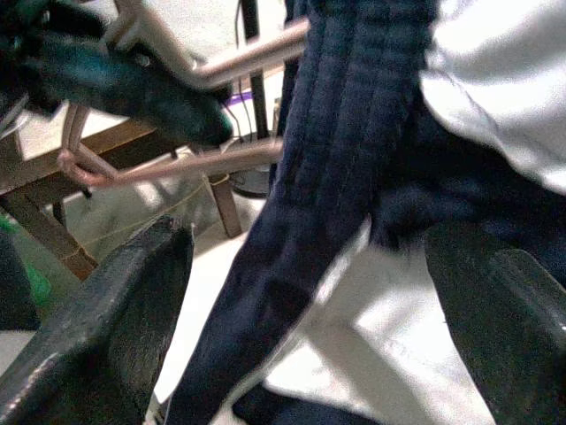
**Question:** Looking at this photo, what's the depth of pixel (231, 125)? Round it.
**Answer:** Maybe 6in.

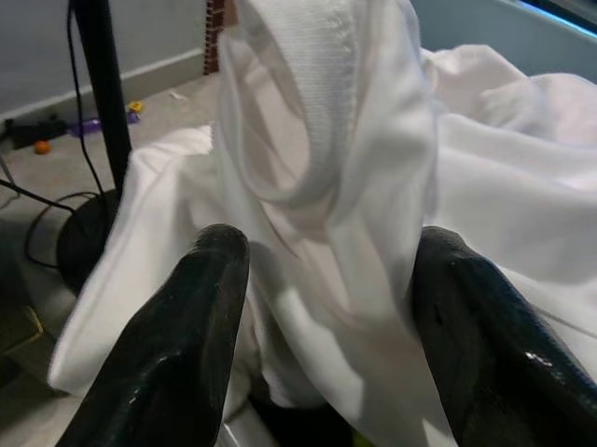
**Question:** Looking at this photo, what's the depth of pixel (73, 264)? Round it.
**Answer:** Maybe 31in.

